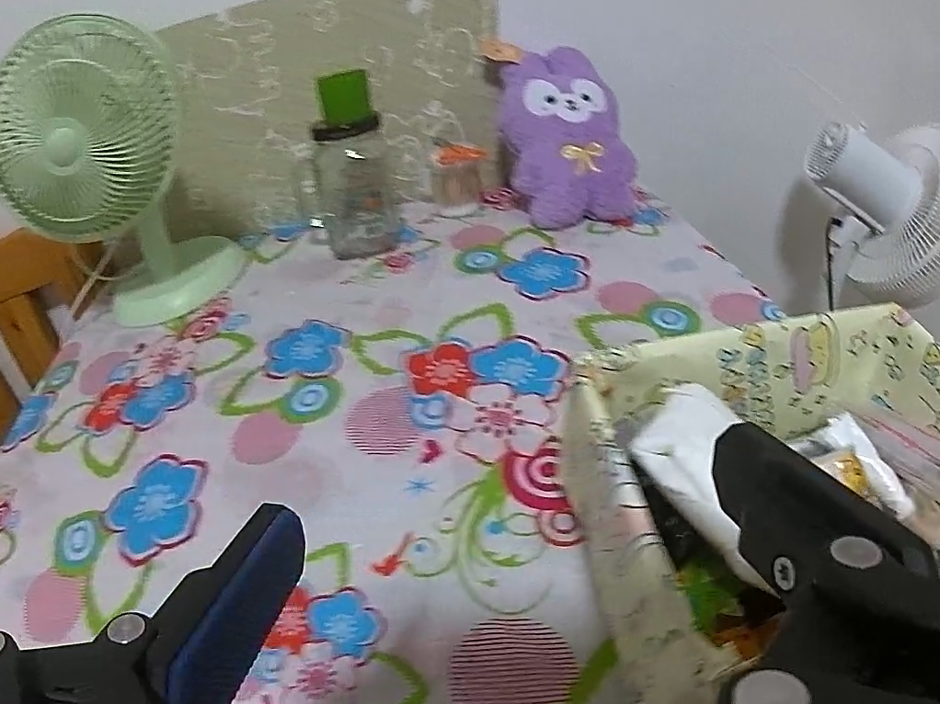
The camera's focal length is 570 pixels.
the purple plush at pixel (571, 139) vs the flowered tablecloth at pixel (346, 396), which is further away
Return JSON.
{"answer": "purple plush"}

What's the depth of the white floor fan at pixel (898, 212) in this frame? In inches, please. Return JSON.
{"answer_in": 25.2}

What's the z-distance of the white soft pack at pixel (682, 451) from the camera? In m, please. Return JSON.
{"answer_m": 0.195}

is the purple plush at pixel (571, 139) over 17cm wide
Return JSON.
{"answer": false}

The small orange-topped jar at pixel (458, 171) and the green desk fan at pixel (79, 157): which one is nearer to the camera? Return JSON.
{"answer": "green desk fan"}

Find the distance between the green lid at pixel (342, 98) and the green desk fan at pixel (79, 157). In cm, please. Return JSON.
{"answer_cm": 25.3}

